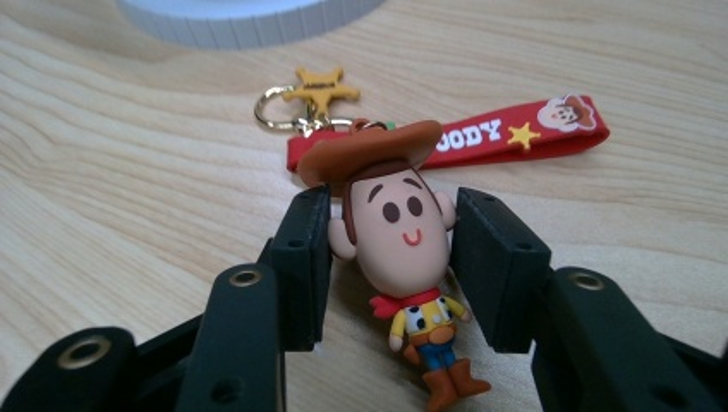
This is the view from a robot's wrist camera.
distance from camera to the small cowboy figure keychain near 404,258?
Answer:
7.9cm
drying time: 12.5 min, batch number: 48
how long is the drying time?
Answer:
the drying time is 12.5 min.
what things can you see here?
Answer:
a cowboy figure keychain with a red strap, a metal ring and a yellow star charm, a light ridged round object, dark gripper jaws and a wood-look tabletop.
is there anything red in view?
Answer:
yes, there is
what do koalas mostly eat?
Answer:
koalas mostly eat eucalyptus leaves.
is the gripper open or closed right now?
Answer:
partly open, jaws around the figure's head
